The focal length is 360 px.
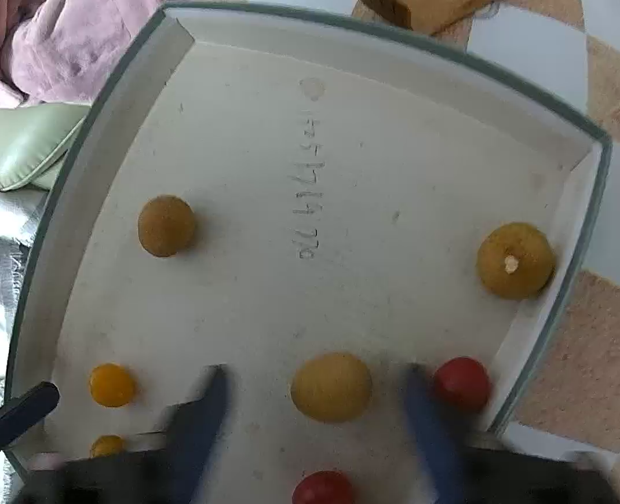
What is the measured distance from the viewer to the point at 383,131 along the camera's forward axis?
5.37 inches

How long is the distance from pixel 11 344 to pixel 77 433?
0.066 meters

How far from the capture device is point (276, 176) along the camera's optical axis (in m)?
0.145

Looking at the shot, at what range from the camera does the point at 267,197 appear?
14.4 cm

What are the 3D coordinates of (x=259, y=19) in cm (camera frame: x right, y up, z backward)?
(-2.2, 10.3, -13.2)

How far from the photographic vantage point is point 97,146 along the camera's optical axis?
0.506 ft

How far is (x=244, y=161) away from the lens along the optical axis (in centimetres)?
15.0

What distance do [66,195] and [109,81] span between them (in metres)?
0.061

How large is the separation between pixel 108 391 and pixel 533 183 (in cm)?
20.5

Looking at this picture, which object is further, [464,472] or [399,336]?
[399,336]

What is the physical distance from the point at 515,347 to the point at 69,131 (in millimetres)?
625

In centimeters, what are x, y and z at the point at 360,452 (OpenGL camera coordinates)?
(1.9, -7.7, -12.1)

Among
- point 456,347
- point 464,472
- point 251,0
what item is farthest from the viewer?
point 251,0

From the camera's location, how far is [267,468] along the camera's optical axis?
0.129 metres

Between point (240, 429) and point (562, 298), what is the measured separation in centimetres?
13.1

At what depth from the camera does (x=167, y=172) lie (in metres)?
0.161

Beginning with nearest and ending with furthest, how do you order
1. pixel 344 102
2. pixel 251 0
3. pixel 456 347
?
pixel 456 347
pixel 344 102
pixel 251 0

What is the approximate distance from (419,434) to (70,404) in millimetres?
195

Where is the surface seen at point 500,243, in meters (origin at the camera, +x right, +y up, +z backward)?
(0.060, 0.004, -0.102)

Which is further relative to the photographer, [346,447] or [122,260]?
[122,260]

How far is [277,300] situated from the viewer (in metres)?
0.137

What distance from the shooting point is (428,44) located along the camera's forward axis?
0.106 m

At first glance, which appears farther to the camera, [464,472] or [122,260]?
[122,260]
